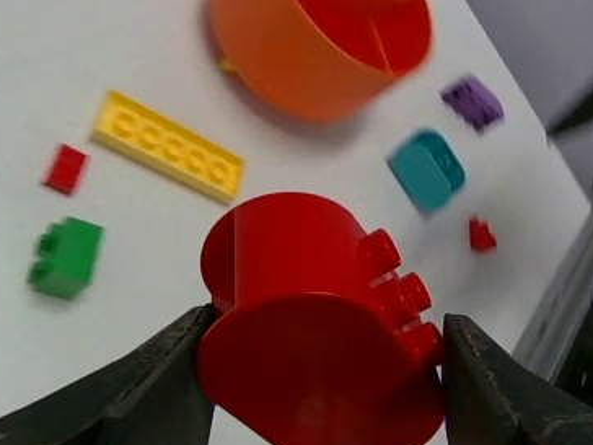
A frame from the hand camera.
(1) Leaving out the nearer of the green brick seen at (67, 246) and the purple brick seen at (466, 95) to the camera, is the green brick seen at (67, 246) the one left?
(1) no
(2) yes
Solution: (1)
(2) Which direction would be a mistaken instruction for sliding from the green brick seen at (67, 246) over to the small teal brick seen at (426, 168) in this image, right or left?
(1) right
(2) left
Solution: (2)
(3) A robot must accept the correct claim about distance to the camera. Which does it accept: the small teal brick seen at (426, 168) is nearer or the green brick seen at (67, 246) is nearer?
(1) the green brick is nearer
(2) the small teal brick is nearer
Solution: (1)
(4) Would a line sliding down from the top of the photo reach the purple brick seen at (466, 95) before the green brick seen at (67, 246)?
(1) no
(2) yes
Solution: (2)
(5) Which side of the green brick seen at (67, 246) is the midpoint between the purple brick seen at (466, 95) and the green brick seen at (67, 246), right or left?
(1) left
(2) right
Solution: (2)
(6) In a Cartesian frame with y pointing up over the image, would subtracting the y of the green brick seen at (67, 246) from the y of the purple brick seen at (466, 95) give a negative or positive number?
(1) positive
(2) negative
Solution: (1)
